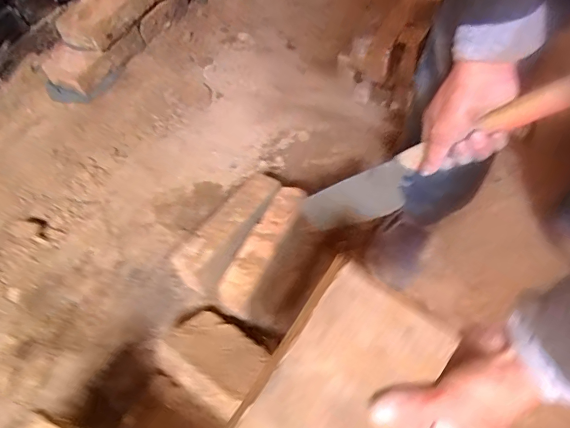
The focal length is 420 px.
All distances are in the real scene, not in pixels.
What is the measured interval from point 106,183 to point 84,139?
16.0cm

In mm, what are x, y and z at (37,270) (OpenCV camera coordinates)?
(-477, 113, 844)

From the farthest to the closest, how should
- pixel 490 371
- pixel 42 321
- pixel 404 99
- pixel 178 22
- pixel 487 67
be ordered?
1. pixel 178 22
2. pixel 404 99
3. pixel 42 321
4. pixel 487 67
5. pixel 490 371

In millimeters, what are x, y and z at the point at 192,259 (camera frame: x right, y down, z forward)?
(-149, 77, 692)

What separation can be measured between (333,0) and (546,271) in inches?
46.73

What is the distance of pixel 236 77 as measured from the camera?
1.21m

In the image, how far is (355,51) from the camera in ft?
3.40

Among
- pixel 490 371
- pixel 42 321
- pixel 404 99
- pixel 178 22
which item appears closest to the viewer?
pixel 490 371

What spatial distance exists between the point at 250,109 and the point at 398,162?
2.208 feet

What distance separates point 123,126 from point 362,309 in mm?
959

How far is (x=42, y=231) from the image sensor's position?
888 mm

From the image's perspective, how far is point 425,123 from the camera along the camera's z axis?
477 mm

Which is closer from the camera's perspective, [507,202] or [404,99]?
[507,202]

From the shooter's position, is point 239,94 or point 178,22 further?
point 178,22

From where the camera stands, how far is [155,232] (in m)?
0.87

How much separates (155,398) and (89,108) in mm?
818

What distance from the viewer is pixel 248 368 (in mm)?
624

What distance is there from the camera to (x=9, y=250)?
851 mm

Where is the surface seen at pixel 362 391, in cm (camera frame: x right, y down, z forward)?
(5.7, 13.1, 29.5)

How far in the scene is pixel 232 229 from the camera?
73.0cm

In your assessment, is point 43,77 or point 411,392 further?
point 43,77

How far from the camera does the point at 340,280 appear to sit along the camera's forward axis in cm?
29.1

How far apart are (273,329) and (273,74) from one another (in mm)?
782
